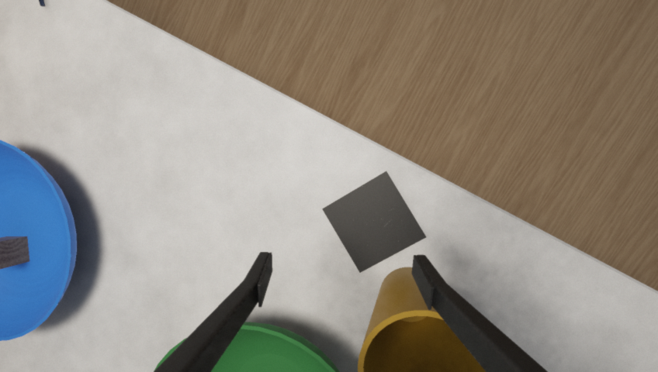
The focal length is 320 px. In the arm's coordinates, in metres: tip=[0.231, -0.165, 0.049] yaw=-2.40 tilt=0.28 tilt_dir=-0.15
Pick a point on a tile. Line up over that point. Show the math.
Tile: at (373, 222)
Spot straight below the gripper: (359, 223)
Error right in the picture ≈ 0.012 m
Error up in the picture ≈ 0.001 m
Picture right, in the arm's axes = (cos(yaw), sin(yaw)) = (cos(-2.40), sin(-2.40)) = (-0.737, -0.675)
Picture up, in the arm's axes = (-sin(yaw), cos(yaw)) = (0.675, -0.737)
Move = error right * picture right + error up * picture up = 0.012 * (-0.737, -0.675) + 0.001 * (0.675, -0.737) = (-0.008, -0.009) m
Target = tip + move = (0.231, -0.165) + (-0.008, -0.009) = (0.223, -0.174) m
Distance to move = sqrt((-0.008)^2 + (-0.009)^2) = 0.012 m
Lined up before moving (within 0.02 m)? 0.012 < 0.02, so yes
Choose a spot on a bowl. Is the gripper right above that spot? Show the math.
Bowl: at (45, 242)
Spot straight below the gripper: (359, 223)
Error right in the picture ≈ -0.316 m
Error up in the picture ≈ -0.037 m
Picture right, in the arm's axes = (cos(yaw), sin(yaw)) = (cos(-2.40), sin(-2.40)) = (-0.737, -0.675)
Picture up, in the arm's axes = (-sin(yaw), cos(yaw)) = (0.675, -0.737)
Move = error right * picture right + error up * picture up = -0.316 * (-0.737, -0.675) + (-0.037) * (0.675, -0.737) = (0.208, 0.241) m
Target = tip + move = (0.231, -0.165) + (0.208, 0.241) = (0.439, 0.076) m
Distance to move = sqrt(0.208^2 + 0.241^2) = 0.318 m
Lined up (within 0.02 m)? 0.318 >= 0.02, so no
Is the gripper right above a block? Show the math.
Block: at (13, 251)
Spot straight below the gripper: (359, 223)
Error right in the picture ≈ -0.337 m
Error up in the picture ≈ -0.044 m
Picture right, in the arm's axes = (cos(yaw), sin(yaw)) = (cos(-2.40), sin(-2.40)) = (-0.737, -0.675)
Picture up, in the arm's axes = (-sin(yaw), cos(yaw)) = (0.675, -0.737)
Move = error right * picture right + error up * picture up = -0.337 * (-0.737, -0.675) + (-0.044) * (0.675, -0.737) = (0.219, 0.260) m
Target = tip + move = (0.231, -0.165) + (0.219, 0.260) = (0.450, 0.095) m
Distance to move = sqrt(0.219^2 + 0.260^2) = 0.340 m
Lined up (within 0.02 m)? 0.340 >= 0.02, so no
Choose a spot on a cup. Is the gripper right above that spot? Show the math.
Cup: at (410, 334)
Spot straight below the gripper: (359, 223)
Error right in the picture ≈ 0.044 m
Error up in the picture ≈ -0.082 m
Picture right, in the arm's axes = (cos(yaw), sin(yaw)) = (cos(-2.40), sin(-2.40)) = (-0.737, -0.675)
Picture up, in the arm's axes = (-sin(yaw), cos(yaw)) = (0.675, -0.737)
Move = error right * picture right + error up * picture up = 0.044 * (-0.737, -0.675) + (-0.082) * (0.675, -0.737) = (-0.088, 0.031) m
Target = tip + move = (0.231, -0.165) + (-0.088, 0.031) = (0.143, -0.134) m
Distance to move = sqrt((-0.088)^2 + 0.031^2) = 0.093 m
Lined up (within 0.02 m)? 0.093 >= 0.02, so no
